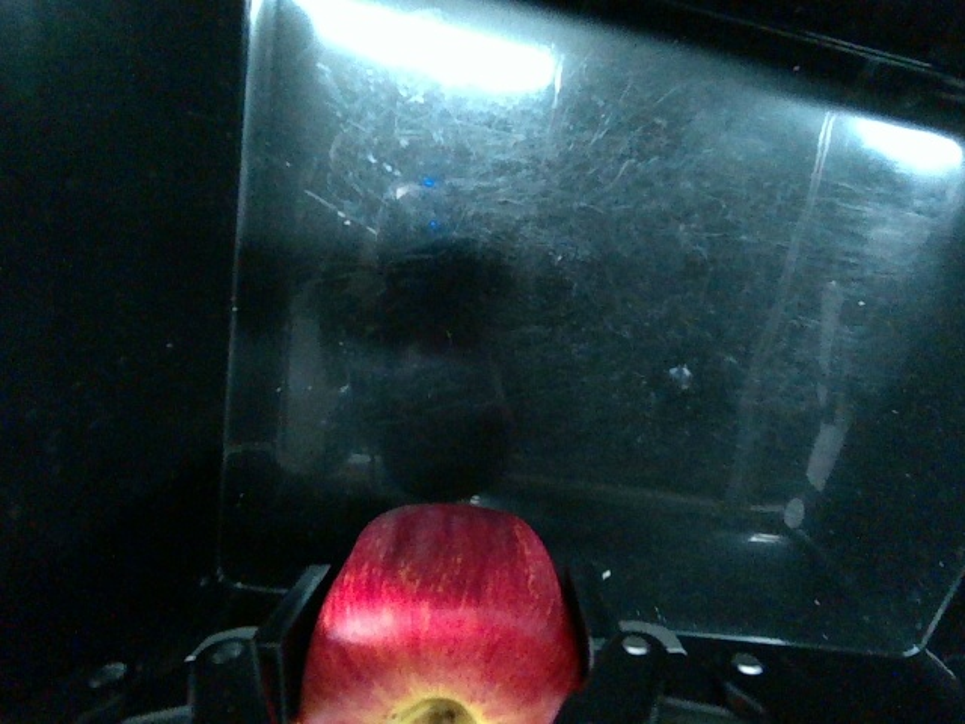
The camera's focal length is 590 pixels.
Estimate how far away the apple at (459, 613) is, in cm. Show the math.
True size ≈ 5.4 cm
Endpoints: (320, 613), (570, 613)
Size in pixels = 570 − 320 = 250 px
Depth = focal length × true size ÷ size in pixels = 590 × 5.4 ÷ 250 = 12.7 cm
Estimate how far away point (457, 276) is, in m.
0.187
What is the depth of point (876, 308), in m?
0.202
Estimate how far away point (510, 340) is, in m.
0.196
